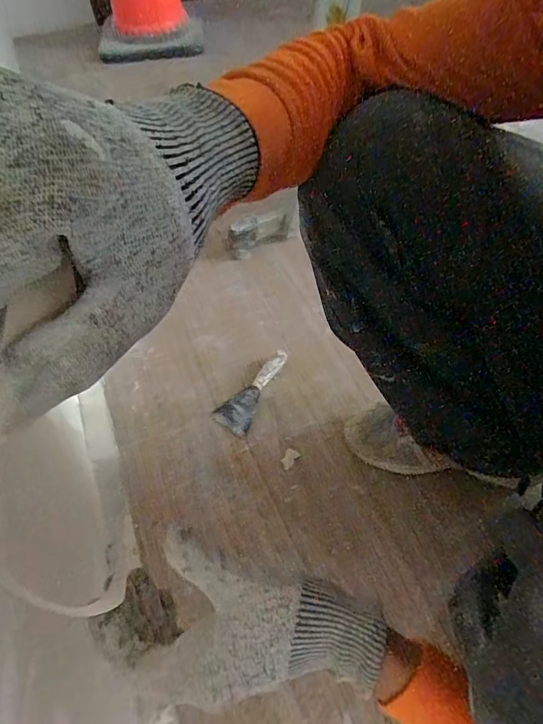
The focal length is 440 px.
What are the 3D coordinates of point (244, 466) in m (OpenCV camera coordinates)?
(-0.041, 0.163, 0.684)

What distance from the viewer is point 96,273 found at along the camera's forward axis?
14.8 centimetres

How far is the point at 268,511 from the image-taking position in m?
0.647

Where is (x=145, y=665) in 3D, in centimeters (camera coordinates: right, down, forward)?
(-7.2, 17.3, 25.1)

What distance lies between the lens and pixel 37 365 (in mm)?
136

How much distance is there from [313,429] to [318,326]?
0.215m

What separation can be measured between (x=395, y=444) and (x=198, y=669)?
466 mm

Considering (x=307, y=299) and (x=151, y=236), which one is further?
(x=307, y=299)

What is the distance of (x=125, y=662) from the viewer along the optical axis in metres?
0.255

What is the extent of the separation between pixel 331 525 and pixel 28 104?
24.32 inches

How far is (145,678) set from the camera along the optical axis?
0.817 feet

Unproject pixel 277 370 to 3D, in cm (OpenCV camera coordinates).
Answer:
(1.0, 1.4, 75.6)

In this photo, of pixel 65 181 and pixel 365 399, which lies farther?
pixel 365 399

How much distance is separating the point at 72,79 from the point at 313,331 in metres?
0.526

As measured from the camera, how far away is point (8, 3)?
56.5 cm

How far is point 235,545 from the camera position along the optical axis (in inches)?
24.30

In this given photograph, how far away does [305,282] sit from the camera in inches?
33.16

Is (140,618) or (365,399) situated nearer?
(140,618)

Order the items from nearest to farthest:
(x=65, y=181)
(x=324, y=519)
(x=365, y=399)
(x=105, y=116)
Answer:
(x=65, y=181), (x=105, y=116), (x=324, y=519), (x=365, y=399)

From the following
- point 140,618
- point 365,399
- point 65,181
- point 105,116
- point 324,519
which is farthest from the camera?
point 365,399

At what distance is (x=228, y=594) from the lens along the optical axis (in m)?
0.259

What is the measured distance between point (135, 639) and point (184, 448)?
1.422ft

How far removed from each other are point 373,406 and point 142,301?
56.3 centimetres
